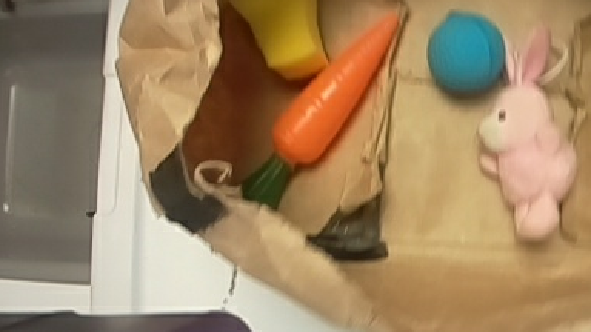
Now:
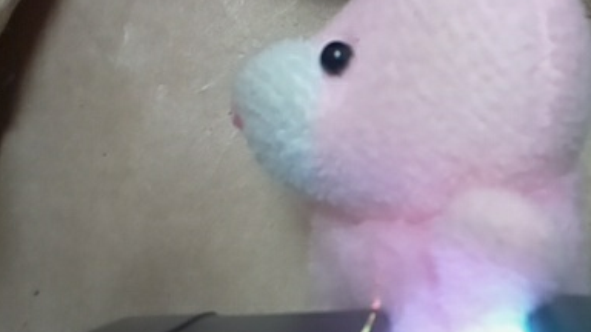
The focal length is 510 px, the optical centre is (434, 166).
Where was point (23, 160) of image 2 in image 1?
[392, 174]
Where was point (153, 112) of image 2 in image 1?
[426, 153]
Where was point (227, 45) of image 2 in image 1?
[442, 129]
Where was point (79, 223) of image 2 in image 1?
[413, 188]
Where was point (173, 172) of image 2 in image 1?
[436, 169]
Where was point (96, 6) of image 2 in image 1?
[401, 125]
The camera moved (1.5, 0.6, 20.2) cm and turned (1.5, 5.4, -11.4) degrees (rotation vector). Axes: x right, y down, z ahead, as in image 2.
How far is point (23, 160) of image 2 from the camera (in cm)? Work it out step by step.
Match in image 1: (392, 174)
Lens distortion: too large to triangulate
Estimated depth ≈ 7.8 cm
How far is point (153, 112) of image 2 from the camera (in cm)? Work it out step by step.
Match in image 1: (426, 153)
Lens distortion: too large to triangulate
Estimated depth ≈ 8.1 cm
